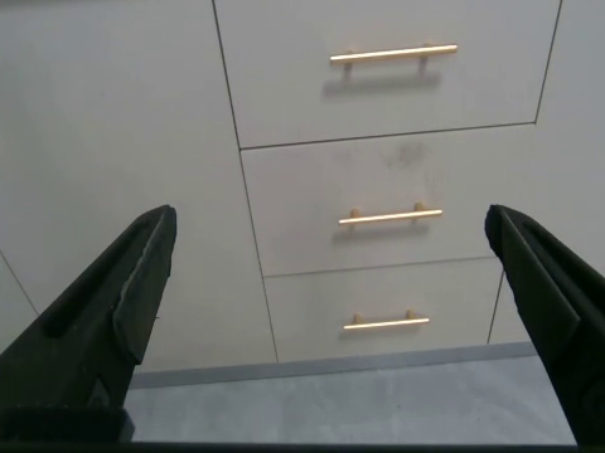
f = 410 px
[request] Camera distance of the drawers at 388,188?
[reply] Close to 24.2 inches.
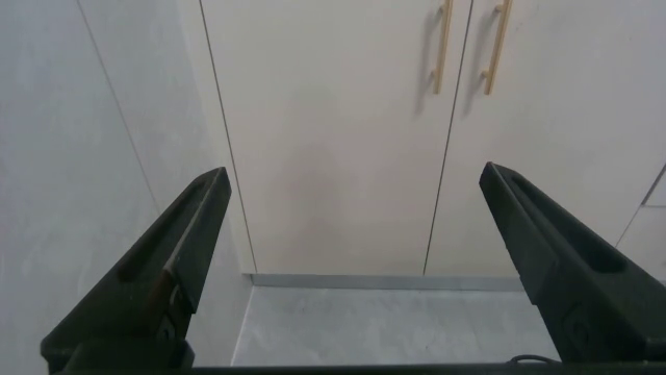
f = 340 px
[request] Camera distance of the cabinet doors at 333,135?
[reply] Close to 23.8 inches.
